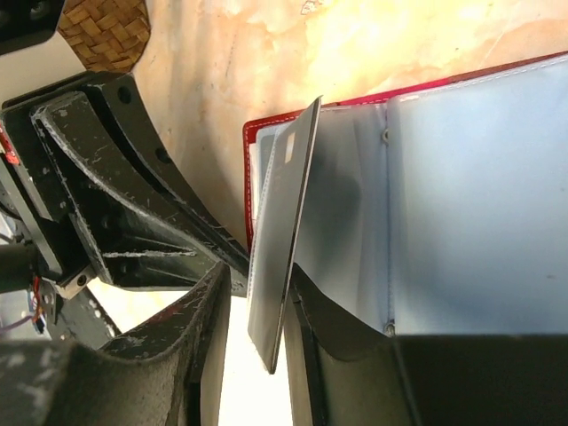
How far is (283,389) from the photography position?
0.19m

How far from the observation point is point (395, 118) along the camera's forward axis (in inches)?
5.53

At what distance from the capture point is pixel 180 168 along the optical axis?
244 mm

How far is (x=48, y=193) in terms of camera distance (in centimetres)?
16.0

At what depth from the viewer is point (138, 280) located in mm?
198

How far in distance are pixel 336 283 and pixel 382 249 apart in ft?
0.08

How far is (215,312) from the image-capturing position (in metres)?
0.10

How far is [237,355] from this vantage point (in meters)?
0.22

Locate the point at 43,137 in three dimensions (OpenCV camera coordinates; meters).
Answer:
(-0.098, -0.031, 0.151)

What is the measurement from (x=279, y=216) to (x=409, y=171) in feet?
0.16

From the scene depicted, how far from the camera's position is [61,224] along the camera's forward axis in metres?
0.18

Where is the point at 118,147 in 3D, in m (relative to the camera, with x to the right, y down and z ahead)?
(-0.077, -0.030, 0.176)

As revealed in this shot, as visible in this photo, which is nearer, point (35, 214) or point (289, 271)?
point (289, 271)

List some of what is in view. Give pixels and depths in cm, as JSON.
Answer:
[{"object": "card holder", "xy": [512, 160], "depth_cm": 11.7}]

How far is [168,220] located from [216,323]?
80mm

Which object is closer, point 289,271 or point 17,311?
point 289,271

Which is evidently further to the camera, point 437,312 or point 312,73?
point 312,73

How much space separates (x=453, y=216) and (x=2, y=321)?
0.86m
